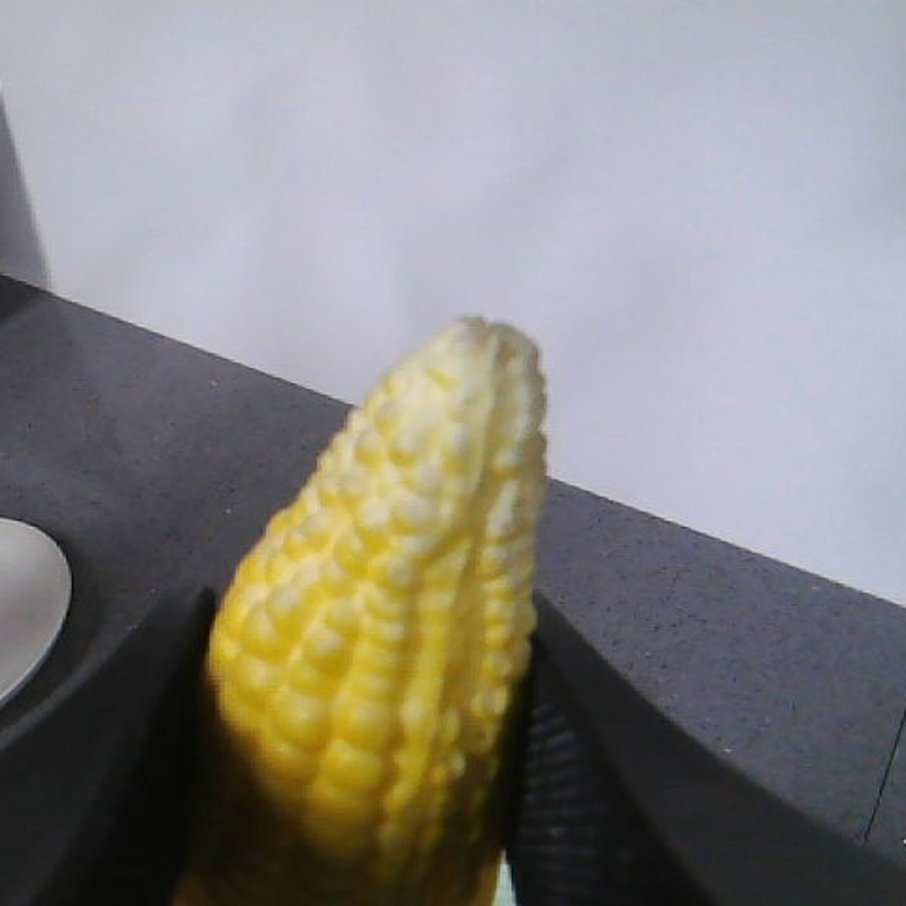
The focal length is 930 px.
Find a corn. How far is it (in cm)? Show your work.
Pixel: (369, 650)
Opposite edges: (223, 598), (528, 638)
Span in pixels = sqrt((528 - 223)^2 + (638 - 598)^2) = 308 px
True span ≈ 3.4 cm
Distance = focal length * true span / span in pixels = 930 * 3.4 / 308 = 10.3 cm
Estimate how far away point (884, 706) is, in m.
0.564
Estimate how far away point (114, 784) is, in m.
0.073
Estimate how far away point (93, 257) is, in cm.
97.6
